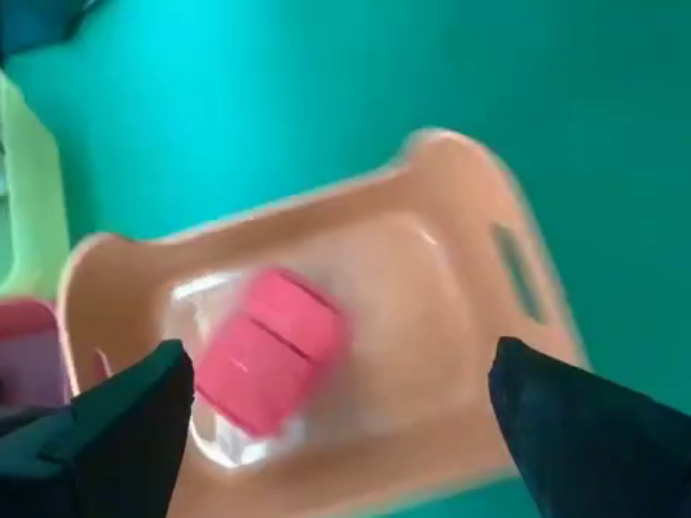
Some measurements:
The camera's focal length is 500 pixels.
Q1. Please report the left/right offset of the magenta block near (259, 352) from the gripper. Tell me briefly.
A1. Something like 25 mm left.

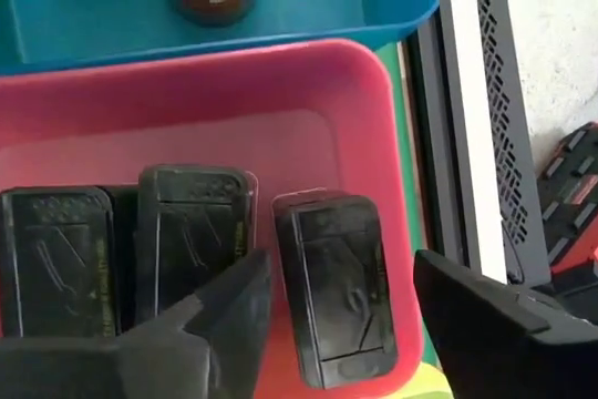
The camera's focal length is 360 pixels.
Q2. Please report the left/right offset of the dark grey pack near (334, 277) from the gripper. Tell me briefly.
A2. Something like 3 mm left.

